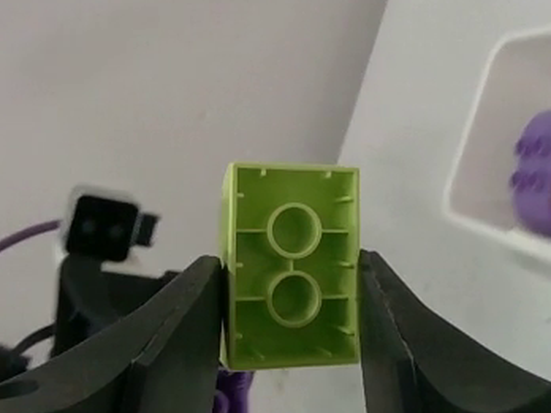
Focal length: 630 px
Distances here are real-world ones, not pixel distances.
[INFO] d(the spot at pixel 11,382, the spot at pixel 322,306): 8 cm
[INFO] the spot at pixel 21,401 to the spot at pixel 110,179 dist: 74 cm
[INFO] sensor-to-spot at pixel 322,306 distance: 14 cm
